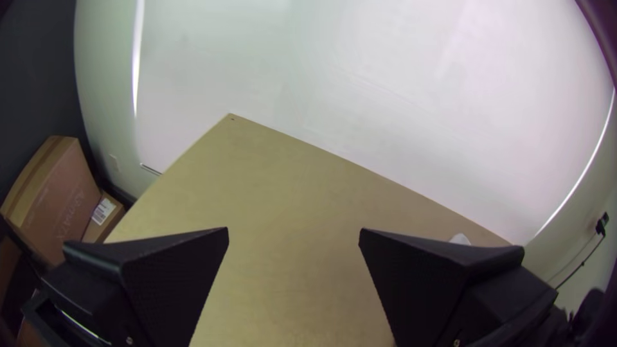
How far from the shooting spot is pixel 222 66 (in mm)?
501

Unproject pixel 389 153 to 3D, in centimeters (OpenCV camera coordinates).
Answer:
(24.9, -6.1, 54.7)

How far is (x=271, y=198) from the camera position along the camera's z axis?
1.319ft

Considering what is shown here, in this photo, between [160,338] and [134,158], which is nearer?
[160,338]

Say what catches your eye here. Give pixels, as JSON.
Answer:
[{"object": "smaller labelled box", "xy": [103, 217]}]

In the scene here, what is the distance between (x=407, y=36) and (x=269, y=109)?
0.385 metres

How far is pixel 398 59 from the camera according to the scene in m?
0.405

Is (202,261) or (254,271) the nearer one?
(202,261)

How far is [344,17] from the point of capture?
37.6 centimetres

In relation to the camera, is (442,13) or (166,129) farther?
(166,129)

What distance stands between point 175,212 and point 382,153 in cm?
49.9

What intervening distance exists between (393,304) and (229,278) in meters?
0.256

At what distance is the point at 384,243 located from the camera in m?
0.083

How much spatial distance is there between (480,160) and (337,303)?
22.42 inches

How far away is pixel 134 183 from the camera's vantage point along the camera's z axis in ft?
3.066

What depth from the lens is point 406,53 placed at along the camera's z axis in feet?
1.281

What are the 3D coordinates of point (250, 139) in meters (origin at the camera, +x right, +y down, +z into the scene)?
(-0.103, -0.086, 0.511)

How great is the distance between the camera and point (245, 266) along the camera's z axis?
0.962ft
